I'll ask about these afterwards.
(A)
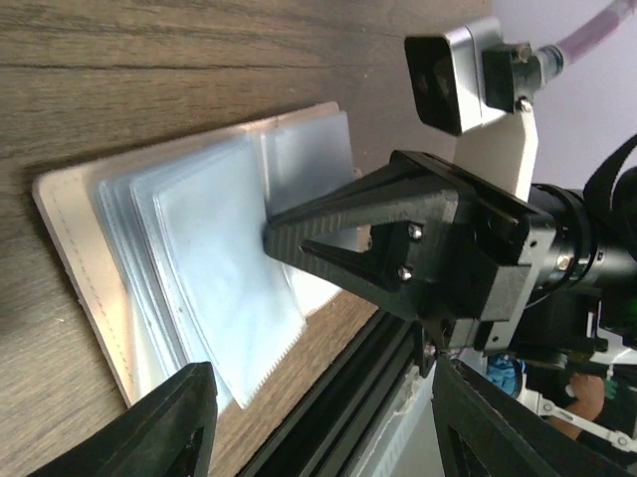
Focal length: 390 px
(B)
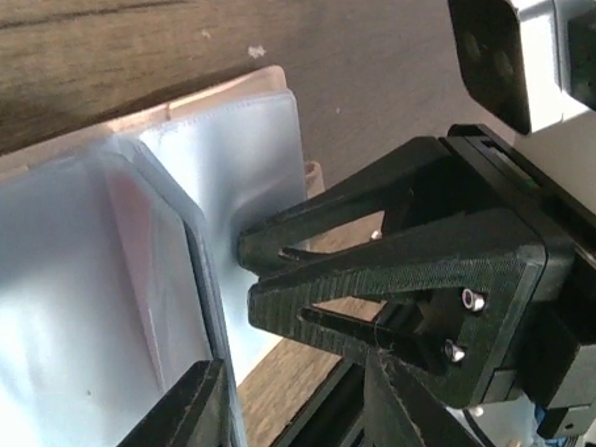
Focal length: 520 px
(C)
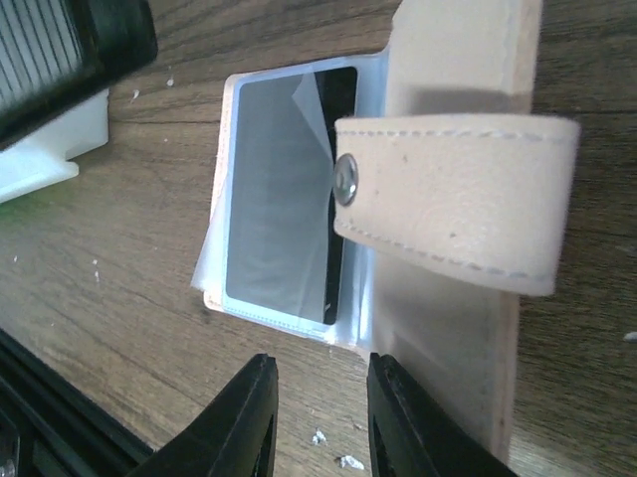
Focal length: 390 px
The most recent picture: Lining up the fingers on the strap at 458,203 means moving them 17mm to the right and 54mm up.
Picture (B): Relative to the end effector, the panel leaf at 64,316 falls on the left.
